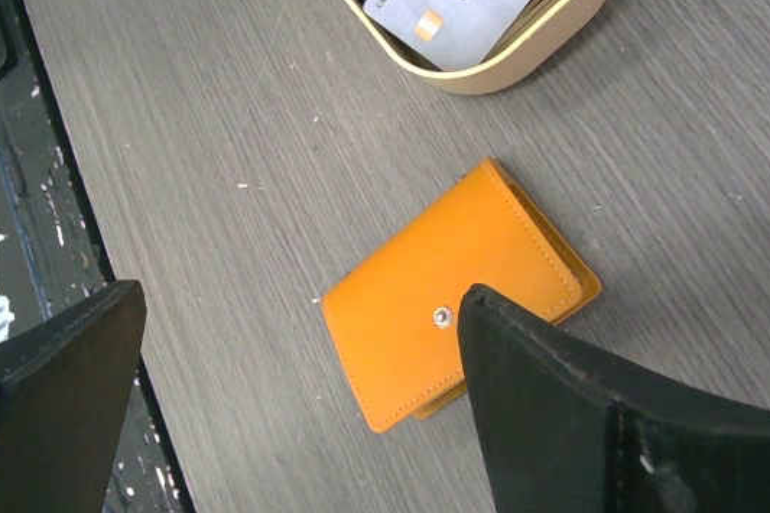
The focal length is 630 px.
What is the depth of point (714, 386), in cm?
23.3
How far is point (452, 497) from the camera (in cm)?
28.2
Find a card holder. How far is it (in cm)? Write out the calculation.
Pixel: (480, 239)
Opposite edges: (348, 377), (547, 222)
Apparent size = √((547 - 348)² + (377 - 222)²) = 252 px
Actual size ≈ 10.6 cm
Distance = focal length · actual size / apparent size = 630 · 10.6 / 252 = 26.5 cm
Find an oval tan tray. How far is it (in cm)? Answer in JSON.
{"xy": [569, 7], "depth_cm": 23.2}
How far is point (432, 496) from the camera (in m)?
0.287
